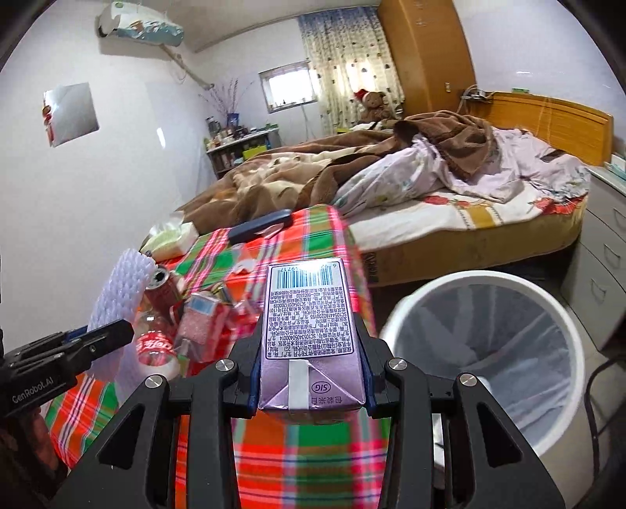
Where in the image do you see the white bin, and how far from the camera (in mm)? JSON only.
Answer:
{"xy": [481, 352], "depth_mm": 278}

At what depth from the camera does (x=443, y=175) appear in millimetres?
716

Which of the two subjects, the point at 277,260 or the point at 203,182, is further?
the point at 203,182

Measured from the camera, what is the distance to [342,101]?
2.129m

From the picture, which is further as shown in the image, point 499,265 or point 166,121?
point 166,121

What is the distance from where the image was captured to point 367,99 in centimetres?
205.7

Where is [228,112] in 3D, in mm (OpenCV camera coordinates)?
(-889, -1670, 2267)

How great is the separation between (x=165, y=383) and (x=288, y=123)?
2.780 meters

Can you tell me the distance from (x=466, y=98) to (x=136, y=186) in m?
2.526

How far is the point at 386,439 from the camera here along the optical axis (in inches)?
5.60

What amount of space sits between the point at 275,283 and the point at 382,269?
0.571 meters

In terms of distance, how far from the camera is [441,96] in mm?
1397

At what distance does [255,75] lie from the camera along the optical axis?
80.68 inches

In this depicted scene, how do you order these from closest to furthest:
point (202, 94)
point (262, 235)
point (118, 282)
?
point (118, 282) < point (262, 235) < point (202, 94)

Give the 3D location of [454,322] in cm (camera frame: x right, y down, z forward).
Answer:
(20.3, 8.6, 27.8)

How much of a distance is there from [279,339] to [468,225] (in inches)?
26.11

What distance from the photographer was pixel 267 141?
2.131 metres

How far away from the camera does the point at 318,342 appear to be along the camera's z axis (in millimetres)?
85

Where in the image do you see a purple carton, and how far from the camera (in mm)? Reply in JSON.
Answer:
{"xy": [309, 333], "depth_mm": 88}
